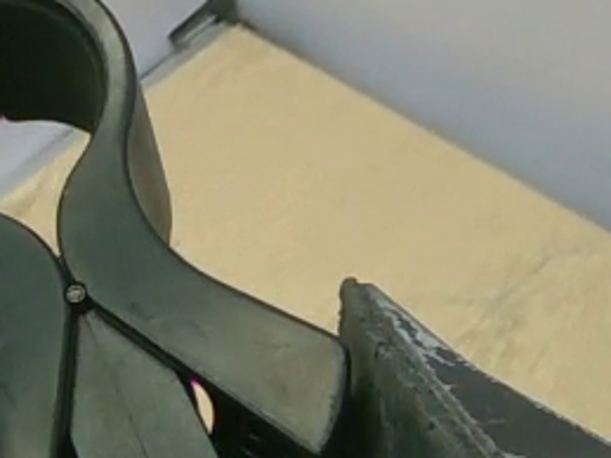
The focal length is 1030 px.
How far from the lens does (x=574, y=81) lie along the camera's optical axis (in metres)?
0.519

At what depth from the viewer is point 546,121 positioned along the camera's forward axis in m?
0.549

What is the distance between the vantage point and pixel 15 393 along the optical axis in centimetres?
11.8

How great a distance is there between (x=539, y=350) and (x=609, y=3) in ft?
0.523

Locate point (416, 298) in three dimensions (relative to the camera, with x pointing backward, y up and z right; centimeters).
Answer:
(-52.3, -3.4, 5.3)

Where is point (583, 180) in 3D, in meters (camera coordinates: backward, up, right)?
(-0.547, 0.026, 0.140)

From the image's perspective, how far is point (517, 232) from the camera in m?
0.539

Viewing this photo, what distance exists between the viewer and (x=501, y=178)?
1.851 feet

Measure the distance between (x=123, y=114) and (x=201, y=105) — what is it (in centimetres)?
52.1

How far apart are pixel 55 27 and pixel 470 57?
43.5cm

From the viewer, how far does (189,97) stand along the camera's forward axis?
660mm

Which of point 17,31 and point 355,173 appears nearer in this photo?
point 17,31

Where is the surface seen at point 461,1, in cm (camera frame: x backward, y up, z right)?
(-54.5, 11.9, 7.9)

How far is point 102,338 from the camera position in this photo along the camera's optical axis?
122mm

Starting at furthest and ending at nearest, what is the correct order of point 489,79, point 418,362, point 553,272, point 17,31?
point 489,79 > point 553,272 > point 17,31 > point 418,362

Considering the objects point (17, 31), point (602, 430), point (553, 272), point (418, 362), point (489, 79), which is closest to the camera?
point (418, 362)

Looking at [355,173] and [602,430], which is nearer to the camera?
[602,430]

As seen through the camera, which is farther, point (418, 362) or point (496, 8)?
point (496, 8)

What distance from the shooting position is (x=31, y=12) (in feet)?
0.506

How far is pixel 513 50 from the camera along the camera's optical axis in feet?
1.765

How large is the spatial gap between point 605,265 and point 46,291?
16.91 inches

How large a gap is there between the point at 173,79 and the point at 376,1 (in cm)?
15.1

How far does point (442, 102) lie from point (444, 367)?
1.666 feet
